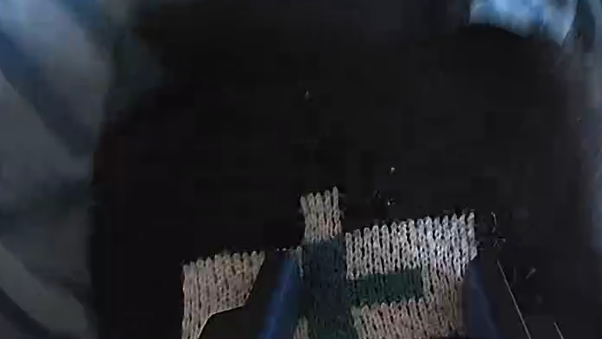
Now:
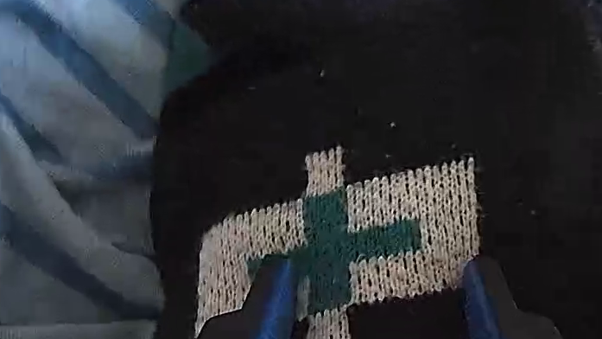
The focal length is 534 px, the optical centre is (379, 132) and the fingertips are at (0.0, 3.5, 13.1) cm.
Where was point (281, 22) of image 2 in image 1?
[244, 44]
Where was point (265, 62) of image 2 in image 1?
[231, 84]
